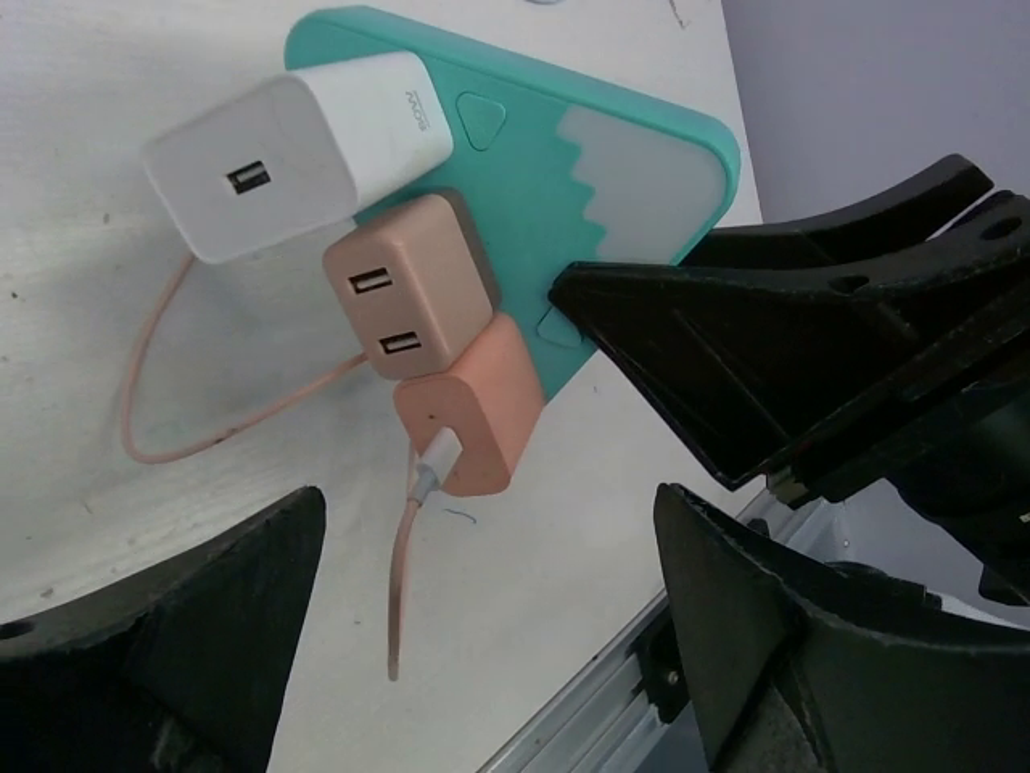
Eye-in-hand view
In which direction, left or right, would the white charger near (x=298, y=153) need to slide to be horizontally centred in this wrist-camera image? right
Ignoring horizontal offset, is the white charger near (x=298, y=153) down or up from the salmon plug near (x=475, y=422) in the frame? up
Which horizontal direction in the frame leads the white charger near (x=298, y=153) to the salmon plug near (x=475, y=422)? right
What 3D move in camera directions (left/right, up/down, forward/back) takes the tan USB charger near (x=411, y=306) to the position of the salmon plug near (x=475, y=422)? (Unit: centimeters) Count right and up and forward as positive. (+1.5, -2.9, +1.6)
